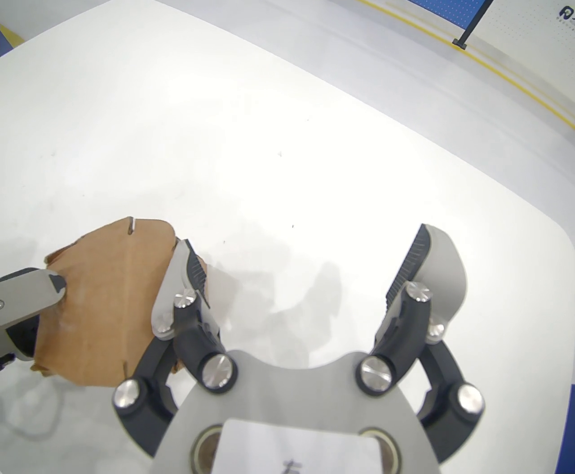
In this image, the spot at <413, 213> is behind the spot at <88, 328> by roughly 175 millimeters.
In this image, the depth of the spot at <467, 185> is roughly 321 millimeters.
In this image, the depth of the spot at <200, 225> is roughly 234 millimeters.
The distance from the camera to the spot at <317, 103> minus the distance to the spot at <428, 215> comes out to 59 millimeters.
Between the spot at <467, 185> and the spot at <88, 328>, the distance is 450 millimeters.
